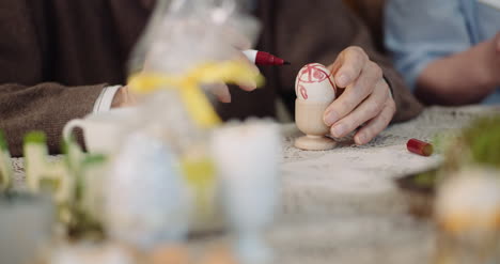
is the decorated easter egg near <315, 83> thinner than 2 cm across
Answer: no
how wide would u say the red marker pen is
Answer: 1.3 cm
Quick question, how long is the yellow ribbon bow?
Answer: 10.9 cm
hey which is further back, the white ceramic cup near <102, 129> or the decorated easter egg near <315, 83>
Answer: the decorated easter egg
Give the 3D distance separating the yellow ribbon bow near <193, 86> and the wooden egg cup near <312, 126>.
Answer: 28.1 cm
